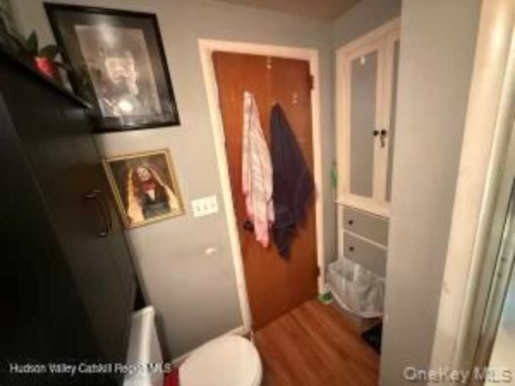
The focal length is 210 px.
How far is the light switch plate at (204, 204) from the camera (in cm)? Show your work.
Edges: (192, 209), (218, 203)
Actual span ~ 17.4 cm
Span in the image = sqrt((218 - 192)**2 + (209 - 203)**2) = 27 px
Depth = focal length * actual span / span in the image = 210 * 17.4 / 27 = 135.3 cm
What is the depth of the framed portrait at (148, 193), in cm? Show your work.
Edges: (135, 153), (153, 222)
Actual span ~ 40.2 cm
Span in the image = sqrt((153 - 135)**2 + (222 - 153)**2) = 71 px
Depth = focal length * actual span / span in the image = 210 * 40.2 / 71 = 118.9 cm
